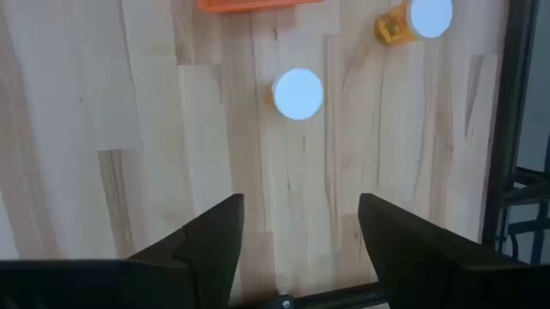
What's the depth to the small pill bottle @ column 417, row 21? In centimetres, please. 25.4 cm
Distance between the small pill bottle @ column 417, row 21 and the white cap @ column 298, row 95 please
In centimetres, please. 13.1 cm
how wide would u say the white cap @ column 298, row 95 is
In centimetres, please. 4.5 cm
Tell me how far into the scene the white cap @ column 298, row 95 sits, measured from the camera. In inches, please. 9.6 in
